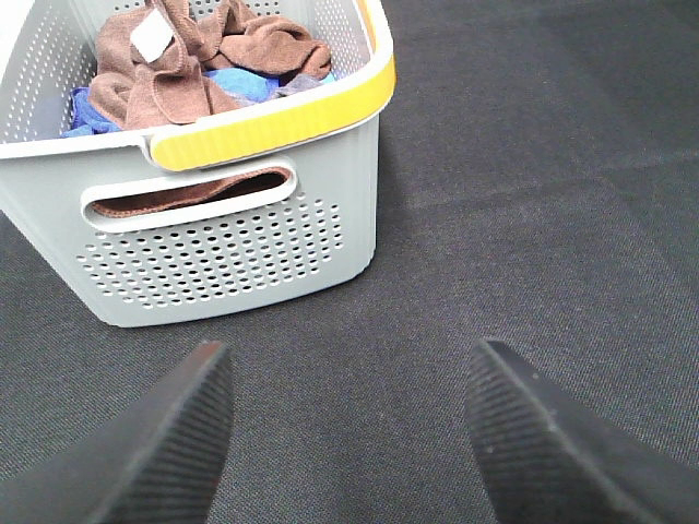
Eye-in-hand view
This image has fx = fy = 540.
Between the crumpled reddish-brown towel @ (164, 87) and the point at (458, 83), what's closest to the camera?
The crumpled reddish-brown towel @ (164, 87).

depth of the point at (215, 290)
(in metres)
0.387 metres.

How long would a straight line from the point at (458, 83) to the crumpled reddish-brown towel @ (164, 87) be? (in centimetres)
31.5 centimetres.

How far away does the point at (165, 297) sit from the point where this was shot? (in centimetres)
38.3 centimetres.

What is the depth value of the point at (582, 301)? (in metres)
0.406 metres.

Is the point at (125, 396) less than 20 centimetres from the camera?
No.

